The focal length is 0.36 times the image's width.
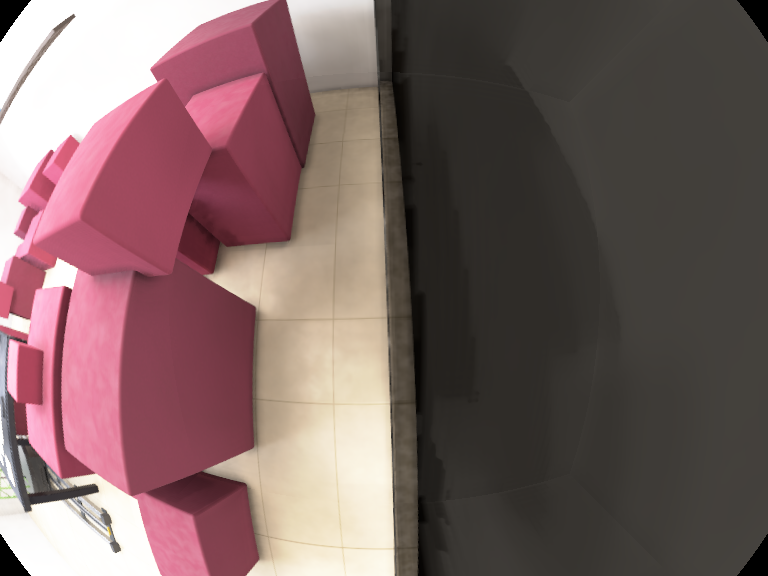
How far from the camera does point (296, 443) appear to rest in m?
0.831

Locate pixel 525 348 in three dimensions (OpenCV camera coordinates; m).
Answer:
(0.083, 0.036, 0.145)

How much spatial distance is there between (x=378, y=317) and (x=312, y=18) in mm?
1570

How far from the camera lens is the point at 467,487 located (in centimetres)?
23.6

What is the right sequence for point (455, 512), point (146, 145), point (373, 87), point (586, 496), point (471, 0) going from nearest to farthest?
point (586, 496) → point (471, 0) → point (455, 512) → point (146, 145) → point (373, 87)

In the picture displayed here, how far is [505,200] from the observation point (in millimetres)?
163

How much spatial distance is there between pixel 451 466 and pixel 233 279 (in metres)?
1.052

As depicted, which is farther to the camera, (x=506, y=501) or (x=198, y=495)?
(x=198, y=495)

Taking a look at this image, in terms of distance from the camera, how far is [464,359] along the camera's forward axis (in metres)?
0.281

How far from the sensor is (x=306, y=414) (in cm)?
86.5

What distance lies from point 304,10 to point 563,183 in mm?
1663

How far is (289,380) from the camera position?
90.3 centimetres

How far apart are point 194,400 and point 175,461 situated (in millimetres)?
176

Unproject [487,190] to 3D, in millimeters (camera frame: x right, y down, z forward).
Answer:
(80, -75, 193)

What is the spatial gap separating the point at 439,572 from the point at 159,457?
2.036 ft

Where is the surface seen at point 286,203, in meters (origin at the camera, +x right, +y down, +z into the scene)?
(-0.388, -0.336, 1.010)

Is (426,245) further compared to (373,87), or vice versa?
(373,87)

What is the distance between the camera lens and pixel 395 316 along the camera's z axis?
967 mm

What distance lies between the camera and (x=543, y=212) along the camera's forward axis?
4.67 inches

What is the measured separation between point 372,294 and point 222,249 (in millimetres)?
713

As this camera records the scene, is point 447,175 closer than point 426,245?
Yes

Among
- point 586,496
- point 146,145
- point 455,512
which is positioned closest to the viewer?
point 586,496

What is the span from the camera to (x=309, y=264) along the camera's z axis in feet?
3.404
